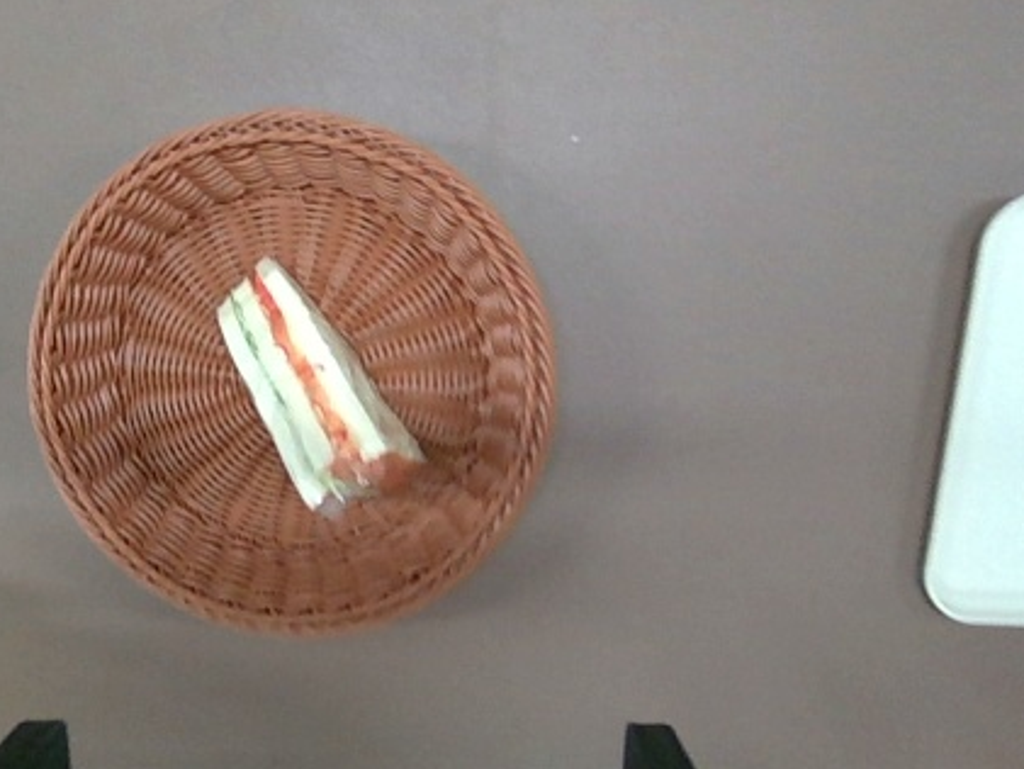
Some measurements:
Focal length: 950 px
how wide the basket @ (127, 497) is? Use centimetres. about 29.1 centimetres
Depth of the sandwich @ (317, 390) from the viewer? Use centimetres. about 48.0 centimetres
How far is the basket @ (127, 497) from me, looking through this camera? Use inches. about 22.1 inches
